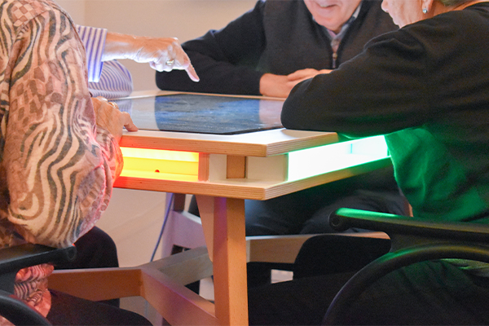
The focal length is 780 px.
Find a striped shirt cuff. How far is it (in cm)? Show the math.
Position in the image: (93, 50)
Opposite edges: (91, 27), (96, 81)
Apparent size = √((96 − 91)² + (81 − 27)²) = 54 px
Actual size ≈ 12.4 cm
Distance from the camera = focal length × actual size / apparent size = 780 × 12.4 / 54 = 179.1 cm
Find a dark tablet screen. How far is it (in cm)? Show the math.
Position in the image: (203, 113)
Opposite edges: (120, 107), (279, 115)
Apparent size = √((279 − 120)² + (115 − 107)²) = 159 px
Actual size ≈ 34.3 cm
Distance from the camera = focal length × actual size / apparent size = 780 × 34.3 / 159 = 168.3 cm
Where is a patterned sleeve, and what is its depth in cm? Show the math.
Position in the image: (54, 137)
Opposite edges: (46, 11), (62, 246)
Apparent size = √((62 − 46)² + (246 − 11)²) = 236 px
Actual size ≈ 36.7 cm
Distance from the camera = focal length × actual size / apparent size = 780 × 36.7 / 236 = 121.3 cm
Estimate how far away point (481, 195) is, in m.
1.395
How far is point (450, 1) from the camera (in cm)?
147.5
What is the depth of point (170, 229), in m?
2.274
